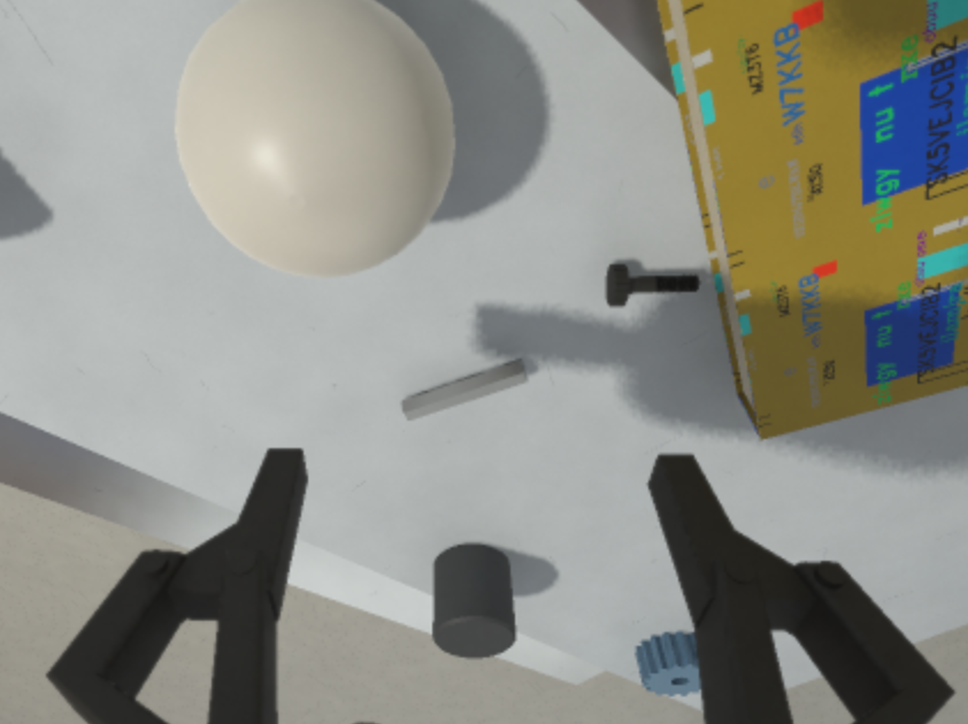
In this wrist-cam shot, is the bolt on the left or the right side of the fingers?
right
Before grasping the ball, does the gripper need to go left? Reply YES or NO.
YES
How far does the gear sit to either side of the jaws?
right by 110 millimetres
